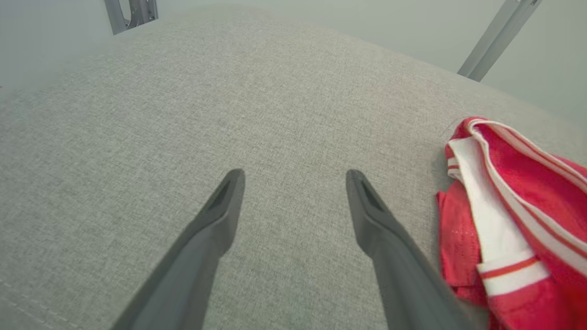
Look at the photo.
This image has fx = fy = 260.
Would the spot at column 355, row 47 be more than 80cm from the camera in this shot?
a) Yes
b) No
b
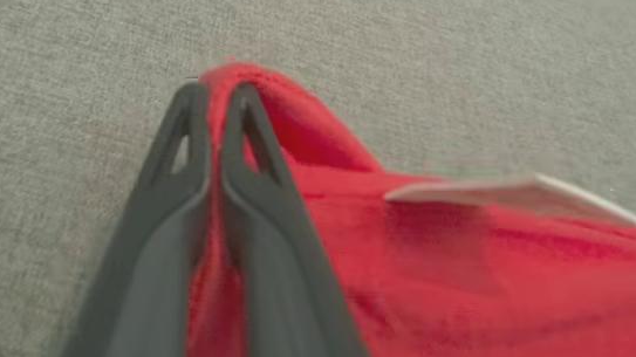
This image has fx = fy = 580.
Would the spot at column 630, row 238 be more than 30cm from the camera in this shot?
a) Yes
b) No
b
